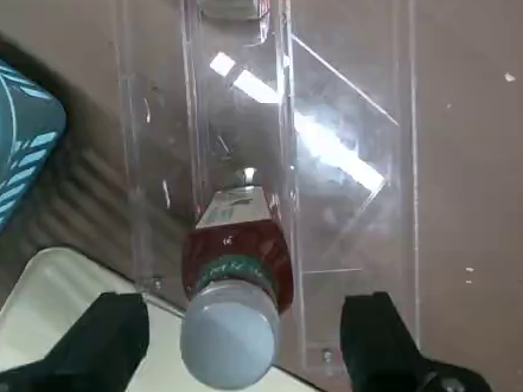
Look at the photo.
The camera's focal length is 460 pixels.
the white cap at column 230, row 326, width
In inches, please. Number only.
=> 1.5
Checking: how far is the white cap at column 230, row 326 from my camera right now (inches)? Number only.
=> 7.0
